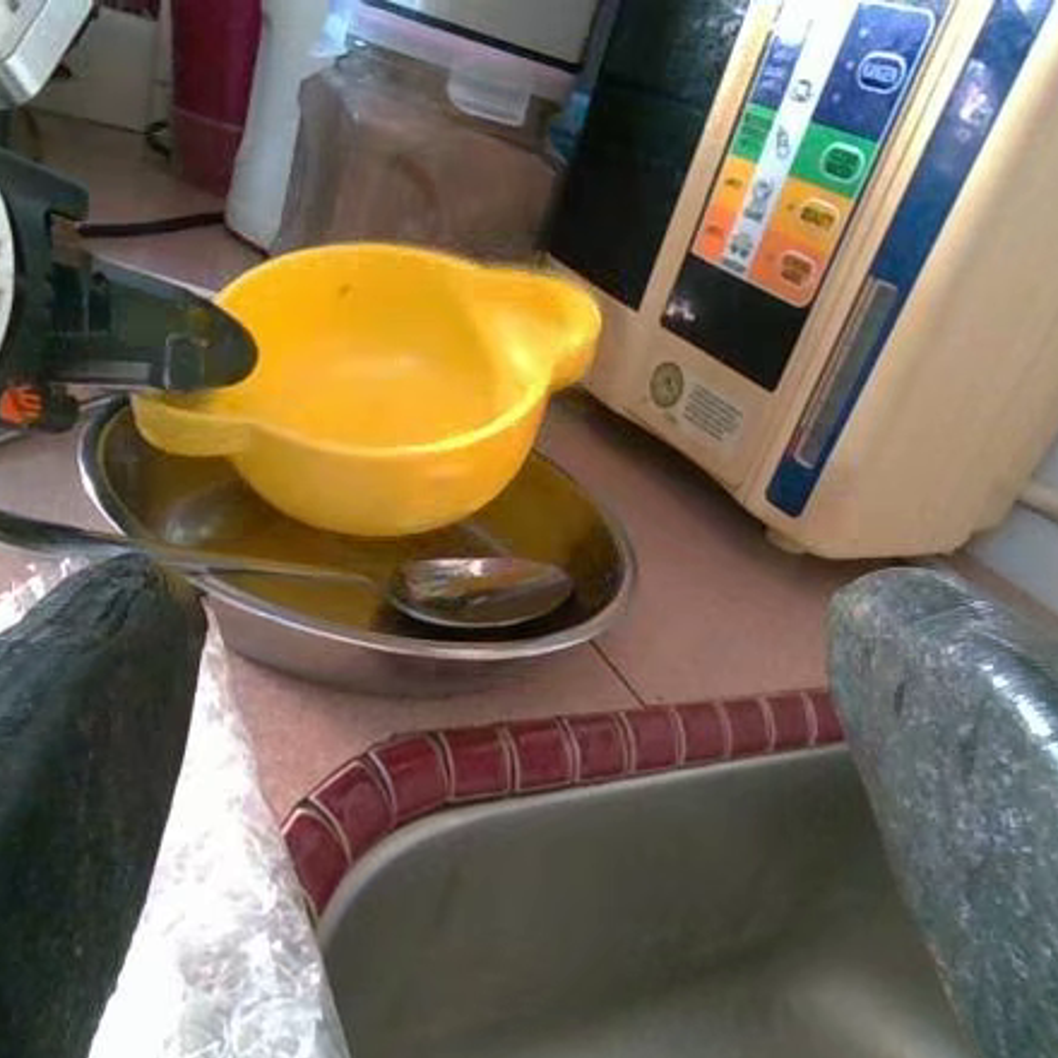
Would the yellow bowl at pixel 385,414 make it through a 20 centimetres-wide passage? Yes
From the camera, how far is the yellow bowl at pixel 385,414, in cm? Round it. 33 centimetres from the camera.
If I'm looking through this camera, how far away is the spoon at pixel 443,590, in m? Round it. I'd estimate 0.26 metres.
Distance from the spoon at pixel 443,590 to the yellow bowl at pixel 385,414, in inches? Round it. About 4 inches.
